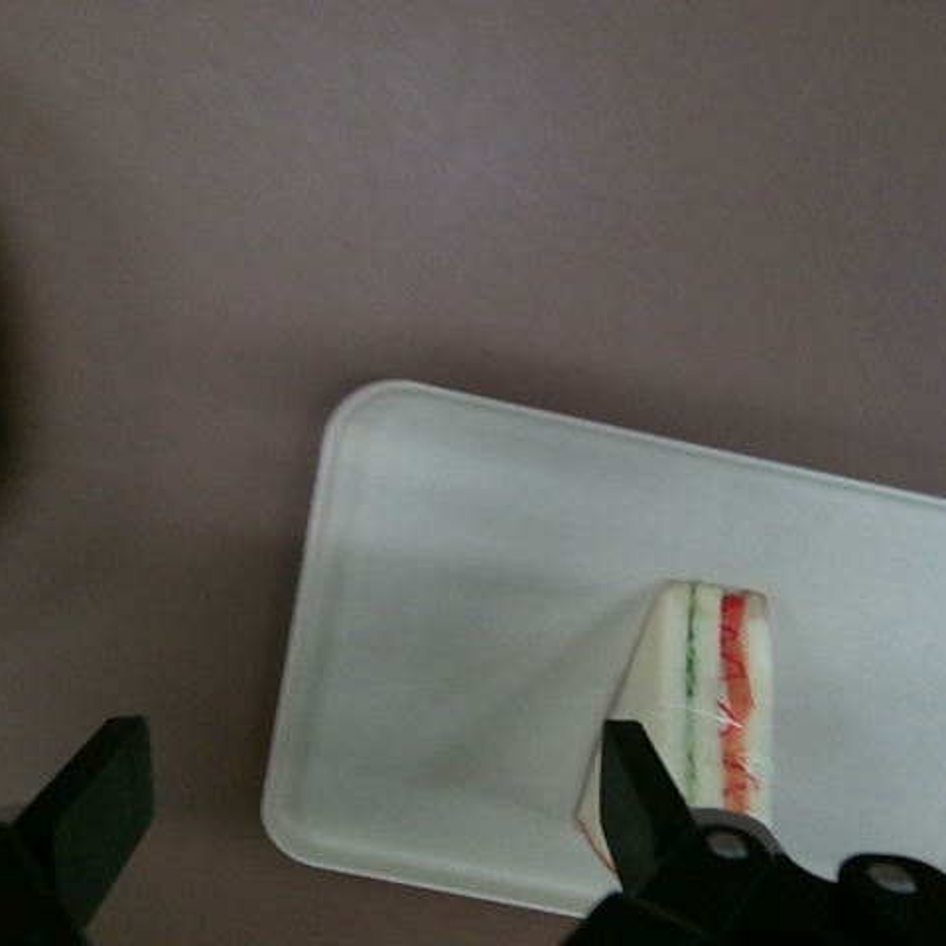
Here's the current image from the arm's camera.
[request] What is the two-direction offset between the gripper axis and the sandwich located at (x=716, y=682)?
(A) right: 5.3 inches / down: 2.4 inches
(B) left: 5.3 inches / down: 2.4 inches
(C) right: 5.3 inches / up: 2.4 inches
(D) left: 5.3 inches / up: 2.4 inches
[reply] A
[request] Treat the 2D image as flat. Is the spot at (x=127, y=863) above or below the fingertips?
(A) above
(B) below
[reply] B
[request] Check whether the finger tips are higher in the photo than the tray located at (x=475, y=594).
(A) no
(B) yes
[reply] A
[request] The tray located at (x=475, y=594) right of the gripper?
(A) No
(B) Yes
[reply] B
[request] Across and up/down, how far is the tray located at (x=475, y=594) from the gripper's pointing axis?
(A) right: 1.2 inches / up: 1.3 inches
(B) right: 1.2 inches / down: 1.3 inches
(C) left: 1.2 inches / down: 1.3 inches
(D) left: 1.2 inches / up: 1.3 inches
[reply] B
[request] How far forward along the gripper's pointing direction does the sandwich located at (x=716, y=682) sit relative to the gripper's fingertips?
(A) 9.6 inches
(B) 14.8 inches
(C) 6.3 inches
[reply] C
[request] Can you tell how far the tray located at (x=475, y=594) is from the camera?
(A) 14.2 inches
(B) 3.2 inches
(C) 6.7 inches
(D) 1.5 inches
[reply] A
